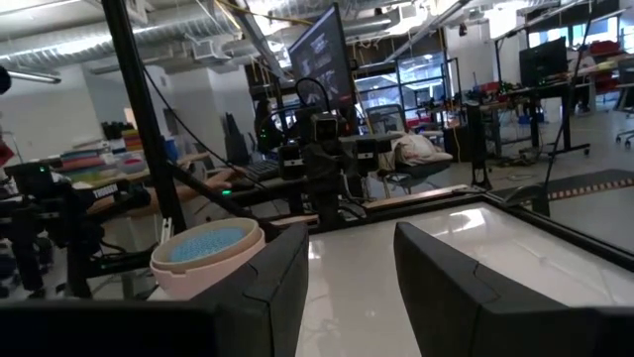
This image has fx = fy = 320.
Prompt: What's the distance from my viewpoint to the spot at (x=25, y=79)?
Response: That's 388.5 cm.

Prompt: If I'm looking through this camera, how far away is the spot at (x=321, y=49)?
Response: About 135.6 cm.

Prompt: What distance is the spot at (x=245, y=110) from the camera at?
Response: 503.9 cm or so.

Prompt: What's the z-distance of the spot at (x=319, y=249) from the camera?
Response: The spot at (x=319, y=249) sits about 66.0 cm away.

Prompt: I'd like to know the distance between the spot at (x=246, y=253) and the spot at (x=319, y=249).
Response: About 21.8 cm, straight-line.

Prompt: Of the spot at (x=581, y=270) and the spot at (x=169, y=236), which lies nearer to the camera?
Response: It's the spot at (x=581, y=270).

